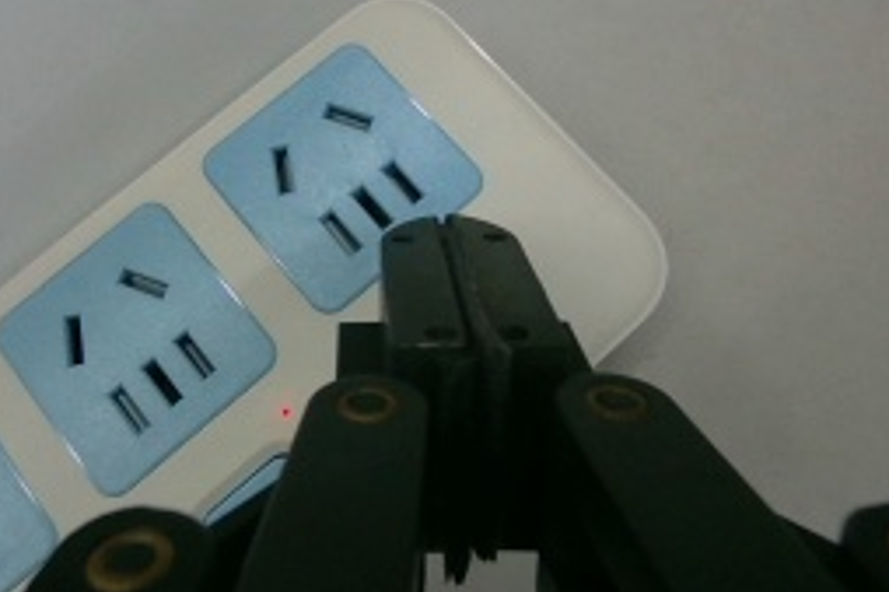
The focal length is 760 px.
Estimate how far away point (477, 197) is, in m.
0.12
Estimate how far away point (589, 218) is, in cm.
12.2
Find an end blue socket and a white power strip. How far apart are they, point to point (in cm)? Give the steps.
End blue socket: pixel (341, 176), depth ≈ 12.5 cm
White power strip: pixel (166, 334), depth ≈ 12.0 cm
Gap across the image ≈ 3.7 cm
Depth gap = 12.5 − 12.0 = 0.5 cm
Straight-line distance = √(gap across the image² + depth gap²) = √(3.7² + 0.5²) = 3.7 cm
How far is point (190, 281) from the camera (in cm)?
12.2
